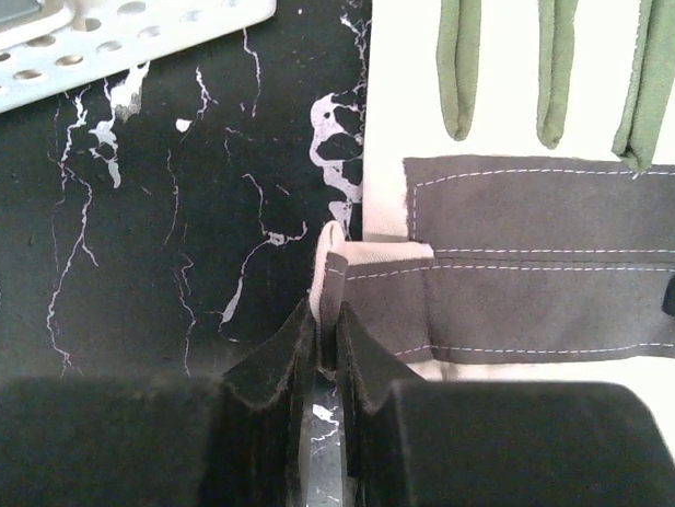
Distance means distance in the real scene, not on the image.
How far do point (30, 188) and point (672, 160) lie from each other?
25.0 cm

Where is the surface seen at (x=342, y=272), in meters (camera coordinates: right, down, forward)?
(0.002, 0.006, 0.147)

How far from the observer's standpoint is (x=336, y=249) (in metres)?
0.160

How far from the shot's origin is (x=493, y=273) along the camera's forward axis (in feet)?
0.537

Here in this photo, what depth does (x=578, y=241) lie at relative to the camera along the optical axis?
0.540 feet

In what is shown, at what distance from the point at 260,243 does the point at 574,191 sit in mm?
122

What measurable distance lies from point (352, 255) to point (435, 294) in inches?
1.40

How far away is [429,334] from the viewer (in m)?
0.165

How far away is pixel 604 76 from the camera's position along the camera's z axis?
0.163 metres

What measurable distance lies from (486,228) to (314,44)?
0.098m

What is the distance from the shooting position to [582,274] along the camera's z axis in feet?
0.540

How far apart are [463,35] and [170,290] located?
0.150 meters

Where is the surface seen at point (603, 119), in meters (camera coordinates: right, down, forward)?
(0.101, -0.051, 0.164)

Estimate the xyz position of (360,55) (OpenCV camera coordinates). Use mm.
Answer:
(9, -78, 169)

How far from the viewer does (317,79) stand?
168mm

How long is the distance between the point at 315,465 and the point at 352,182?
11.5 centimetres

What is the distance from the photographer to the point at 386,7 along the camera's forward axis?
0.164 m

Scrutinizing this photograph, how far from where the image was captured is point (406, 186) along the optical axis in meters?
0.166
